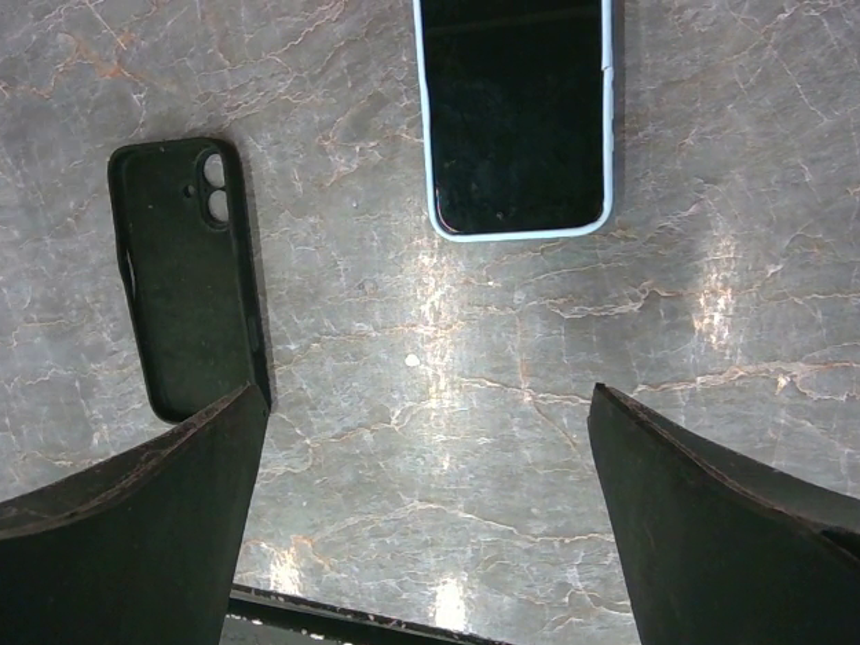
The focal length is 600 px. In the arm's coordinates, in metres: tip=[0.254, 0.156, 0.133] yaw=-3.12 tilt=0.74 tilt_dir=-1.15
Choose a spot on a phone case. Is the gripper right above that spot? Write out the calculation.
Phone case: at (182, 253)
Where the gripper would land: (522, 315)
Error right in the picture ~ -0.181 m
Error up in the picture ~ 0.024 m
Picture right, in the arm's axes = (cos(yaw), sin(yaw)) = (cos(-3.12), sin(-3.12)) = (-1.000, -0.022)
Picture up, in the arm's axes = (-sin(yaw), cos(yaw)) = (0.022, -1.000)
Move = error right * picture right + error up * picture up = -0.181 * (-1.000, -0.022) + 0.024 * (0.022, -1.000) = (0.182, -0.020) m
Target = tip + move = (0.254, 0.156) + (0.182, -0.020) = (0.436, 0.136) m
Length of the move = sqrt(0.182**2 + (-0.020)**2) = 0.183 m
Lined up (within 0.02 m)? 0.183 >= 0.02, so no
